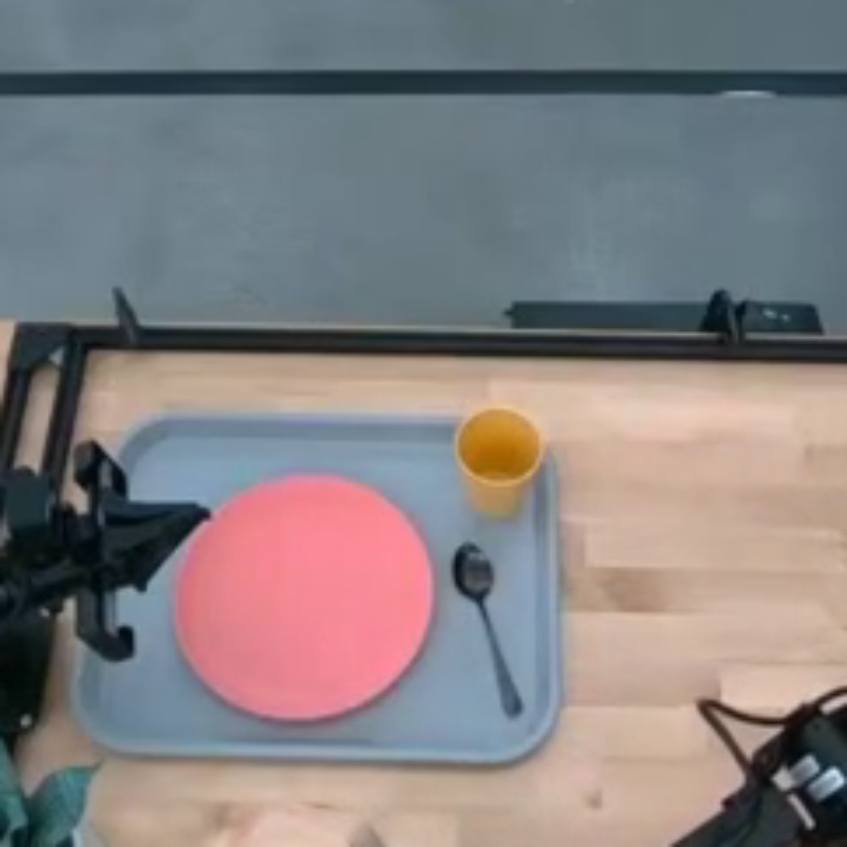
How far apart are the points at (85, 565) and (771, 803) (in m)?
0.514
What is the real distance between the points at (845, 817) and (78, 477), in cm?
61.0
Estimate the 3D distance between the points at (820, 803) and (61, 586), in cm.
56.6
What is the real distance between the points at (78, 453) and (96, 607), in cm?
15.1
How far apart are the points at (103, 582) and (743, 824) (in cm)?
48.5
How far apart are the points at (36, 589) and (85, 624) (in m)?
0.080
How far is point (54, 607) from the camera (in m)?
0.850
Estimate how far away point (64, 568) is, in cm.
81.3
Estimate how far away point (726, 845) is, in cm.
71.0
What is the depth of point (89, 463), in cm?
86.5
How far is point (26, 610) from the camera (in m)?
0.845
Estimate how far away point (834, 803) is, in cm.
74.8
